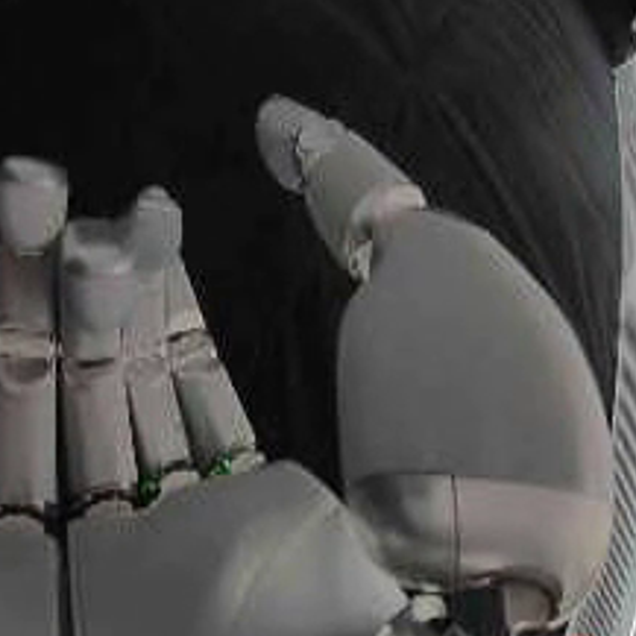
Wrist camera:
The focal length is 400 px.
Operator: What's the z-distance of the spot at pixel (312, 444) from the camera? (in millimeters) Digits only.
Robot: 606
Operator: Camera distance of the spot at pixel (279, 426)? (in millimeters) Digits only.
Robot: 583
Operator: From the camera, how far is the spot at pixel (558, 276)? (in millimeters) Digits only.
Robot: 1121
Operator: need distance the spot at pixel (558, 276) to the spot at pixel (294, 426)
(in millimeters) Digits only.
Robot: 969
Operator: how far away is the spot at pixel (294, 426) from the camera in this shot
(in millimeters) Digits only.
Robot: 597
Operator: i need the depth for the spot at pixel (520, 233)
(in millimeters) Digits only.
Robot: 1020
